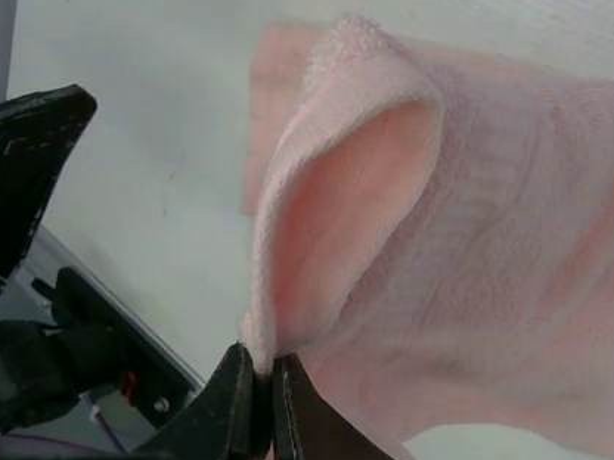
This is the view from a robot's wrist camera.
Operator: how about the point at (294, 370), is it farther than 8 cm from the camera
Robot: yes
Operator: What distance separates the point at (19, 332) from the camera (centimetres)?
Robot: 46.2 cm
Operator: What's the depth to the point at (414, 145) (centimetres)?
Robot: 16.3 cm
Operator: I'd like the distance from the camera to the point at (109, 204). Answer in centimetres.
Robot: 54.0 cm
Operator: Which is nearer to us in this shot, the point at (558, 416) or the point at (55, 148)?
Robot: the point at (55, 148)
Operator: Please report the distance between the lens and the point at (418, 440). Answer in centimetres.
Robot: 38.6 cm
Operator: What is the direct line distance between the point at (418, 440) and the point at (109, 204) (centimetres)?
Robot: 34.5 cm
